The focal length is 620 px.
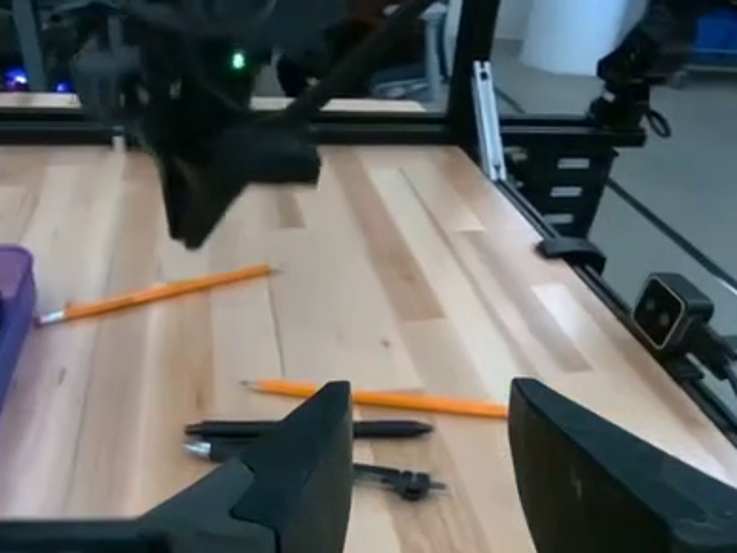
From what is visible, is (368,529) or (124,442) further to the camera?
(124,442)

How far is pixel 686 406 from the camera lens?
416 millimetres

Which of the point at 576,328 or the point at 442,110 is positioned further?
the point at 442,110

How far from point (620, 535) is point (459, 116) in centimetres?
76.0

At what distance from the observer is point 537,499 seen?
0.298 ft

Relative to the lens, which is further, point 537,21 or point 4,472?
point 537,21

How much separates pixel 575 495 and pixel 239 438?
29.8 cm

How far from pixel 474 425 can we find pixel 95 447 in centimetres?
22.4

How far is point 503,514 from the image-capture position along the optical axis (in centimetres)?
32.7

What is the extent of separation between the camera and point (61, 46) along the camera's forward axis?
7.155ft

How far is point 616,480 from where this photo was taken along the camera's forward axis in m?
0.07

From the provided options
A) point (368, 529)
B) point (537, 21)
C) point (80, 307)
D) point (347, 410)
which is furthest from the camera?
point (537, 21)

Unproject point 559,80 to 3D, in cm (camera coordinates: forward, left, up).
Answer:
(385.0, -119.7, 122.0)

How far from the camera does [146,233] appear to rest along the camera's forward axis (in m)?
0.55

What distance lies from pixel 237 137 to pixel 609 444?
0.32 meters

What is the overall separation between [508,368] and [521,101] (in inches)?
126.87

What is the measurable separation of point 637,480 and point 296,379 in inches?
13.70

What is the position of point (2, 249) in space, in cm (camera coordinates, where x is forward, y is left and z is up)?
(43.2, 25.5, 1.9)

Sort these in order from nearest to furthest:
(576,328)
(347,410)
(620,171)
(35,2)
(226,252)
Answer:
1. (347,410)
2. (576,328)
3. (226,252)
4. (35,2)
5. (620,171)

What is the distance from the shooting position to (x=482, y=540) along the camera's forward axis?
1.023 feet

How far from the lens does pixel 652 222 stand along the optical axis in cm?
250.9

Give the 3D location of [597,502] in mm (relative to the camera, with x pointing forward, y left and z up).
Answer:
(72, -28, -27)

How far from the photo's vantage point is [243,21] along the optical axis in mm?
316
